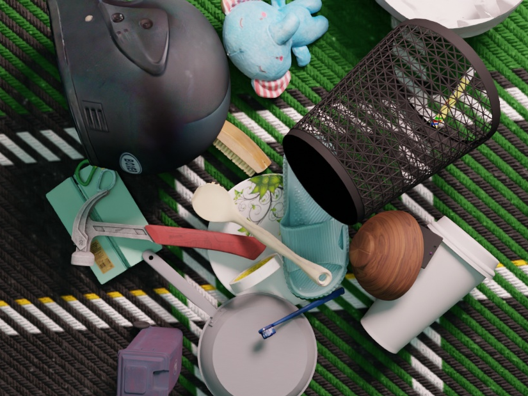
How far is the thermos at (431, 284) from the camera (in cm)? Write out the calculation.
Edges: (473, 237), (381, 345)
True size across the view ≈ 23.3 cm
Size in pixels = √((473 - 381)² + (345 - 237)²) = 142 px
Focal length ≈ 590 px
Depth = focal length · true size / size in pixels = 590 · 23.3 / 142 = 96.8 cm
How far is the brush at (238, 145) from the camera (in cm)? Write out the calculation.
Edges: (220, 131), (265, 170)
True size across the view ≈ 10.0 cm
Size in pixels = √((265 - 220)² + (170 - 131)²) = 60 px
Depth = focal length · true size / size in pixels = 590 · 10.0 / 60 = 98.3 cm
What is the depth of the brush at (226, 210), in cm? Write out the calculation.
Edges: (195, 191), (331, 281)
True size across the view ≈ 25.7 cm
Size in pixels = √((331 - 195)² + (281 - 191)²) = 163 px
Depth = focal length · true size / size in pixels = 590 · 25.7 / 163 = 93.0 cm
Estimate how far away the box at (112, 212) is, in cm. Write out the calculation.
Edges: (78, 165), (138, 262)
True size across the view ≈ 19.5 cm
Size in pixels = √((138 - 78)² + (262 - 165)²) = 114 px
Depth = focal length · true size / size in pixels = 590 · 19.5 / 114 = 100.9 cm
